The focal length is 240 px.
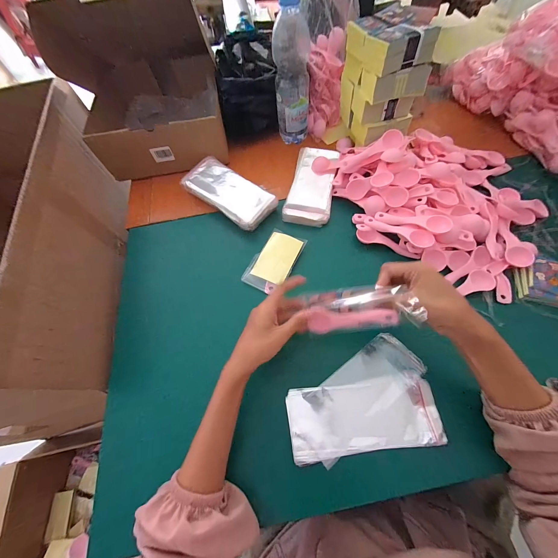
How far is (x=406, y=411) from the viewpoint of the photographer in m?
0.306

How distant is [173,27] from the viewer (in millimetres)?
535

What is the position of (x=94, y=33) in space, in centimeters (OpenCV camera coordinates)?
(-37.5, -50.0, 48.5)

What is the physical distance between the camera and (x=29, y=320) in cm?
28.1

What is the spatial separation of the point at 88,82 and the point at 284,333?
646 mm

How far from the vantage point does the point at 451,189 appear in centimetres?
41.4

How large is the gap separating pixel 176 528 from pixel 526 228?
66.1 cm

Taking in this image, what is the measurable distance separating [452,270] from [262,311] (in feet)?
1.039

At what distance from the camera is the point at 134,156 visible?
48.6 centimetres

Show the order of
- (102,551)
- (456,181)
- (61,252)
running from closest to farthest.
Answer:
(102,551)
(61,252)
(456,181)

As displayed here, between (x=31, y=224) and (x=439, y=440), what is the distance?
59.0cm

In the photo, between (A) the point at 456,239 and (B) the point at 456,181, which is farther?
(B) the point at 456,181

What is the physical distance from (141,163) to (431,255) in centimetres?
58.0

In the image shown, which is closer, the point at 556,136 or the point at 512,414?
the point at 512,414

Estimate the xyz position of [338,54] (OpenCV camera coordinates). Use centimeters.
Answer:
(12.7, -48.0, 51.0)

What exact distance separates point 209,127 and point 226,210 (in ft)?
0.677

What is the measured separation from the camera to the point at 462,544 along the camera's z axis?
30.0 centimetres

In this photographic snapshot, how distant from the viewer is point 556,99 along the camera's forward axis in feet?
1.498

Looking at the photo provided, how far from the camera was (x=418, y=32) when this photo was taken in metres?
0.350

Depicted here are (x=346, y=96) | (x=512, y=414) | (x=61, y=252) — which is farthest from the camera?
(x=346, y=96)

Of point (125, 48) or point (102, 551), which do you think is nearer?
point (102, 551)

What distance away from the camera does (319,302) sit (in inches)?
12.57

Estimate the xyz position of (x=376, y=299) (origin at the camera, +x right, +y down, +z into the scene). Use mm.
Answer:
(118, 24, 289)
